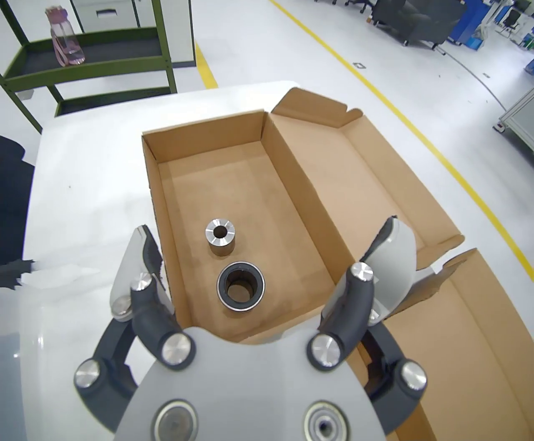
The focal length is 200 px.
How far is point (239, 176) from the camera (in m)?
0.355
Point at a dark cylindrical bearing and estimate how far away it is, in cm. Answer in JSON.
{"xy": [243, 276], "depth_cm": 24.0}
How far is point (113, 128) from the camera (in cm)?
39.1
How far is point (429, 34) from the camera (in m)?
2.152
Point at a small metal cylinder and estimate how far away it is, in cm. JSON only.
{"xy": [219, 230], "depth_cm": 26.4}
